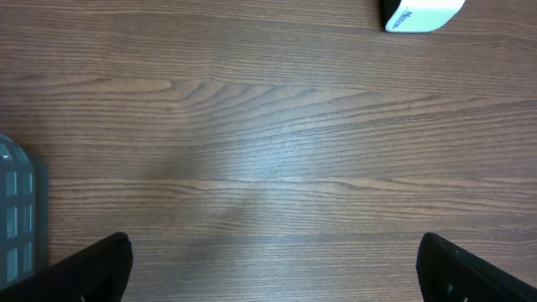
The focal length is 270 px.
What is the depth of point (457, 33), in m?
0.41
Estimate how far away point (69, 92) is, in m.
0.32
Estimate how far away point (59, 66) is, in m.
0.32
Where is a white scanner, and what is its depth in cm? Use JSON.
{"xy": [414, 16], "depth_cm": 35.6}
